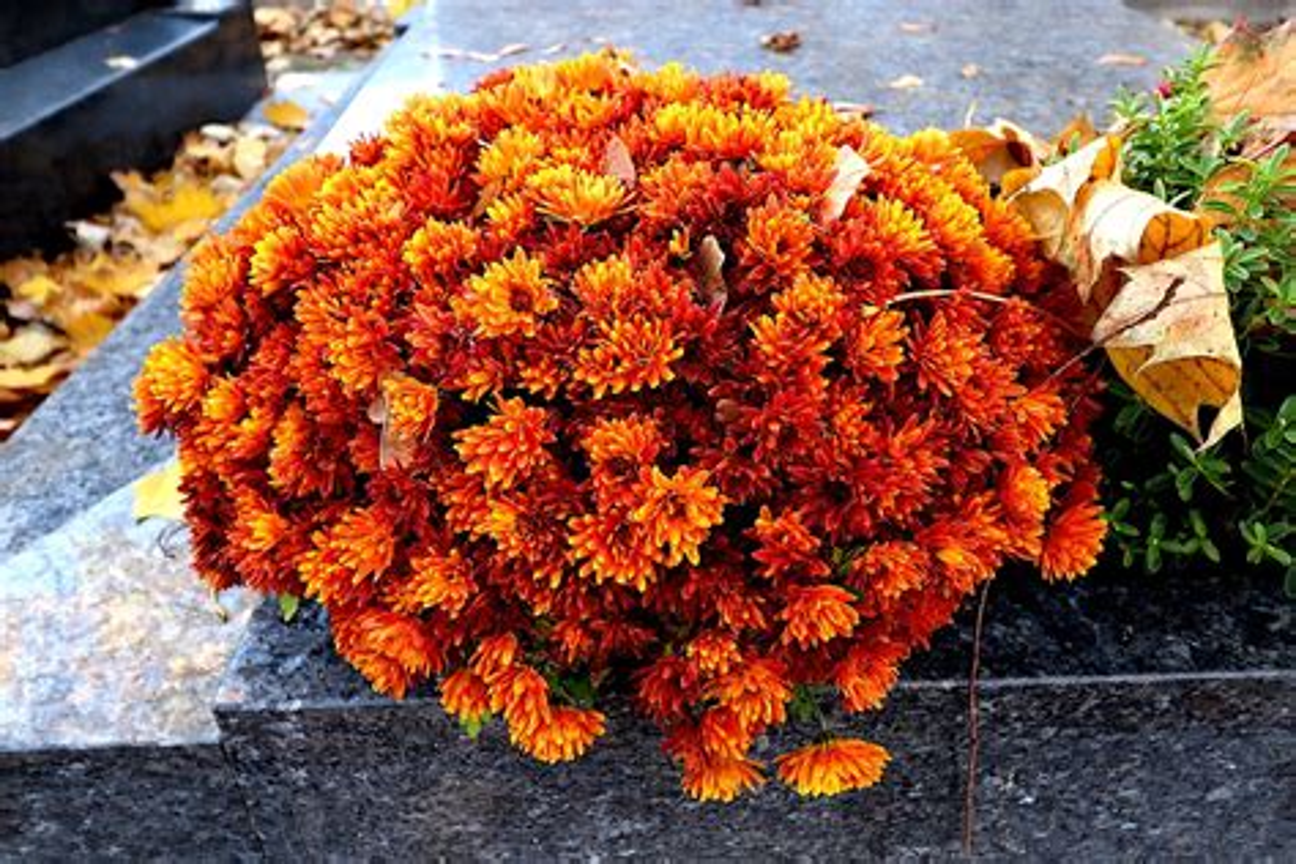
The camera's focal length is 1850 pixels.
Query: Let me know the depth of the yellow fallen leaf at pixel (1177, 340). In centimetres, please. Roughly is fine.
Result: 81 centimetres.
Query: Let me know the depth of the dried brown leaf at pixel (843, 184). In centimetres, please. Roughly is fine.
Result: 88 centimetres.
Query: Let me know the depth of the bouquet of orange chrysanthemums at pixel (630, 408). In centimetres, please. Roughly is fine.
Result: 82 centimetres.
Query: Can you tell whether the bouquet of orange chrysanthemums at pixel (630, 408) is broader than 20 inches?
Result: Nope.
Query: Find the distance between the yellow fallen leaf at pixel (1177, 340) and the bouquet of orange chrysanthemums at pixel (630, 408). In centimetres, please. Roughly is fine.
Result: 24 centimetres.
